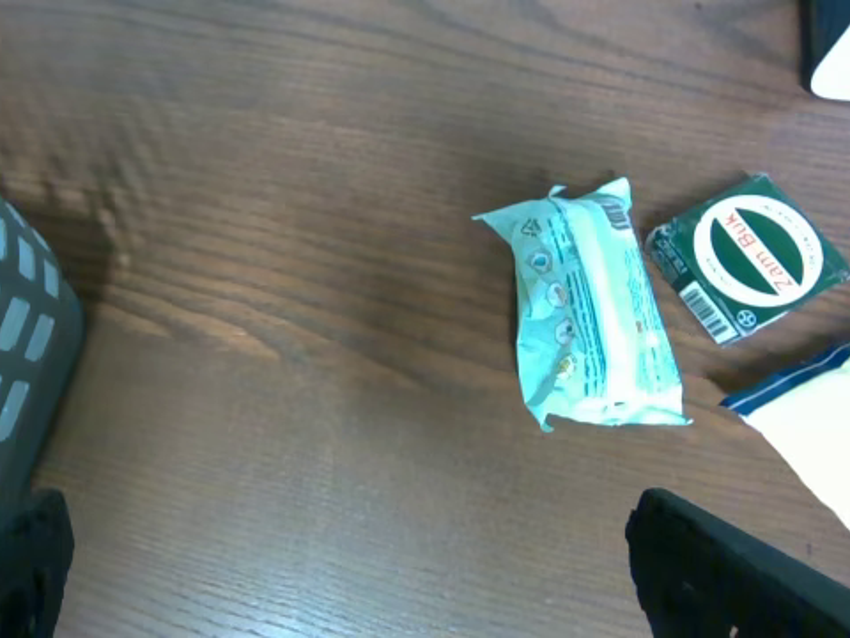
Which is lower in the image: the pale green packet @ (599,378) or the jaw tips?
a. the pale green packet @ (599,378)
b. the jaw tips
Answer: b
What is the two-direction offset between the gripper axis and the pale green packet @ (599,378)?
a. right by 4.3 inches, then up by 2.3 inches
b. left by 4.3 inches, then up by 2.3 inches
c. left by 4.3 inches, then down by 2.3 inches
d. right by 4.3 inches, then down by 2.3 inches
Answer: d
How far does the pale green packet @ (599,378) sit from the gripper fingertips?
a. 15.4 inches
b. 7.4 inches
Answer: b
